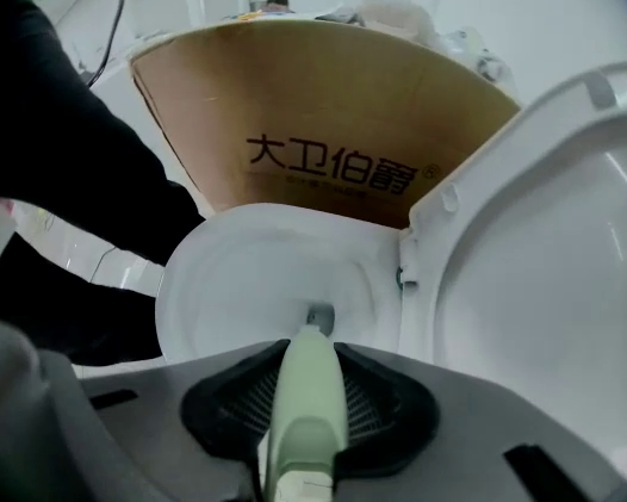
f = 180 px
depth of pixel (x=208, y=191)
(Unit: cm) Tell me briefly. It's 48.4 cm away.
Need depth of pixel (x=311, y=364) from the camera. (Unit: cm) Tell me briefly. Estimated at 8.5 cm.
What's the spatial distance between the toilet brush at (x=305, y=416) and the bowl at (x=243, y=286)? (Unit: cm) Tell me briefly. Just about 33.1 cm.
